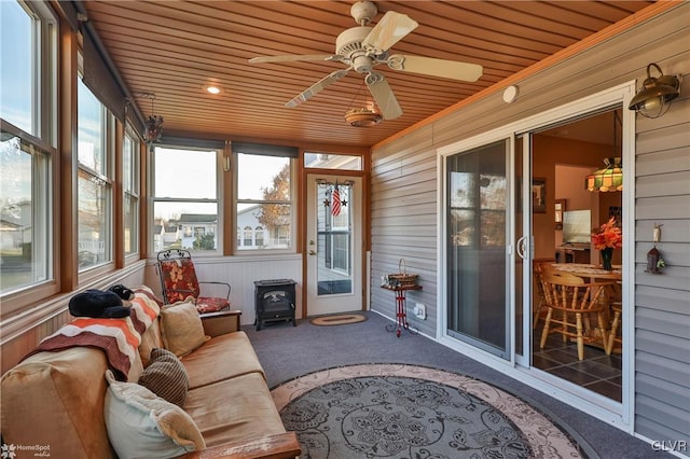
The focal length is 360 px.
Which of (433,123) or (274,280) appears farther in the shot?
(274,280)

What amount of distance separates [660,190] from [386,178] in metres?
3.38

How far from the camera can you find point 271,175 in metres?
5.17

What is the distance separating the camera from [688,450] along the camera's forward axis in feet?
6.41

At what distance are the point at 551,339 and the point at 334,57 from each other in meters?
3.72

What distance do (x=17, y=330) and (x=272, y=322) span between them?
3.46m

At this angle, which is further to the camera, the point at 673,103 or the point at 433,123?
the point at 433,123

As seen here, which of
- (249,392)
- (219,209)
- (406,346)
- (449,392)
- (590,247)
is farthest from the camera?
(590,247)

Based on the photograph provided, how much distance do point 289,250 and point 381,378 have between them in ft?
8.78

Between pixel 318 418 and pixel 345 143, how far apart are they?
3.97 m

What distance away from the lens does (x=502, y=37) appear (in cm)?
245

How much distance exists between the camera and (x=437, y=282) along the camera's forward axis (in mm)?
4047

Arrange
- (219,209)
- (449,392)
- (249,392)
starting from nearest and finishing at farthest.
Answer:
1. (249,392)
2. (449,392)
3. (219,209)

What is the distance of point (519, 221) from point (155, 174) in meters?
4.27

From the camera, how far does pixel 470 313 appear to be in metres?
3.65

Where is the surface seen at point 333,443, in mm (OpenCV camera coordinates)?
(-67, 1275, 2125)

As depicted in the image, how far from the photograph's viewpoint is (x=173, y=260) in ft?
13.8

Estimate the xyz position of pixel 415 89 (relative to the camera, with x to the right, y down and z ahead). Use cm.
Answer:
(66, -131, 336)

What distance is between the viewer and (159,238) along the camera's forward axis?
4.61 metres

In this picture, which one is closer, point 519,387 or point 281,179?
point 519,387

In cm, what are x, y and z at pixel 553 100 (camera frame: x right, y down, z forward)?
(160, -99, 273)

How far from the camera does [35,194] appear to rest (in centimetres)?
181

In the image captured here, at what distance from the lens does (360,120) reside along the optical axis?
3.09m
